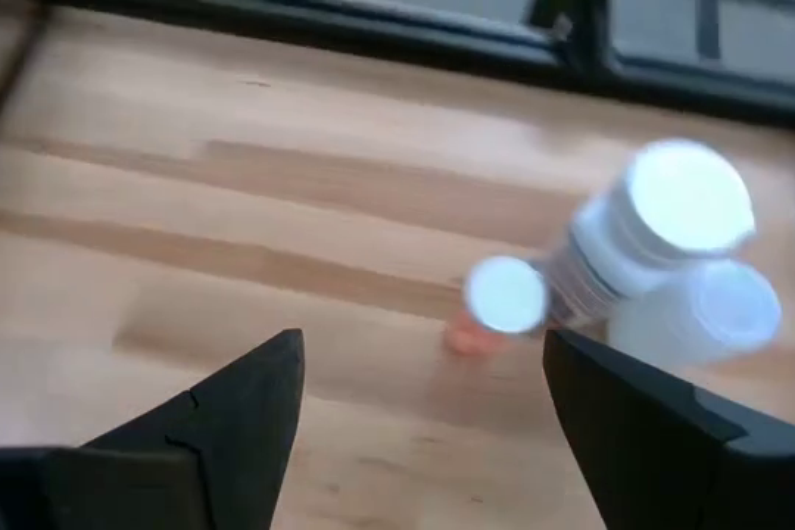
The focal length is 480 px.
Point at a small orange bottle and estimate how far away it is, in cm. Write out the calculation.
Location: (495, 304)
Endpoints: (465, 296), (536, 325)
Span in pixels = √((536 − 465)² + (325 − 296)²) = 77 px
Real span ≈ 2.4 cm
Depth = focal length × real span ÷ span in pixels = 480 × 2.4 ÷ 77 = 15.0 cm
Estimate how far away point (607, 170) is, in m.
0.246
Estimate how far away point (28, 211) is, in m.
0.229
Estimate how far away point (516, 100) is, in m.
0.260
